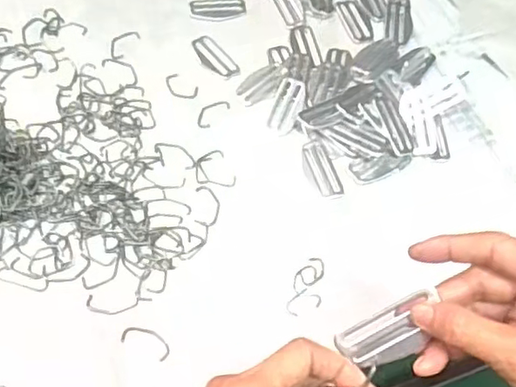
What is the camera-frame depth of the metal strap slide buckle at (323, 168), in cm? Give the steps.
Edge pixels: (307, 142), (334, 196)
Real size across the line of sight ≈ 5.4 cm
Size in the image = √((334 - 307)² + (196 - 142)²) = 60 px
Focal length ≈ 590 px
Depth = focal length × real size / size in the image = 590 × 5.4 / 60 = 53.1 cm
